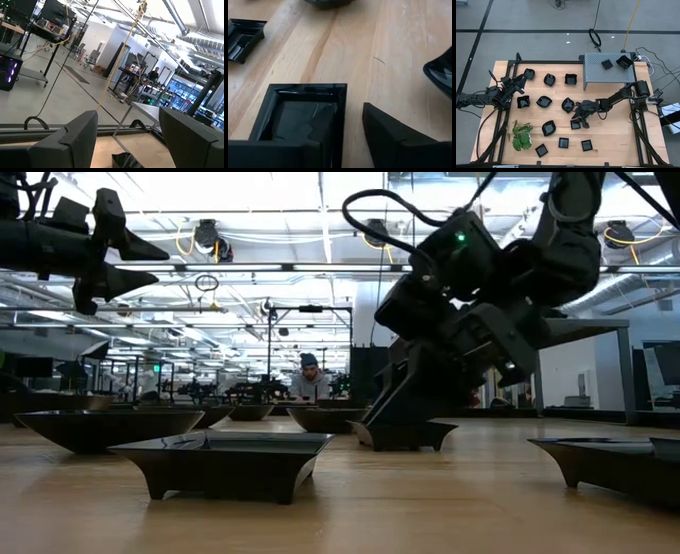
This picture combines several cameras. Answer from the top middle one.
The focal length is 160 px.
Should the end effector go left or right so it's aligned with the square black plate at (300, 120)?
My answer: left.
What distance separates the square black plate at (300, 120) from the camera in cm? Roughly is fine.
Roughly 11 cm from the viewpoint.
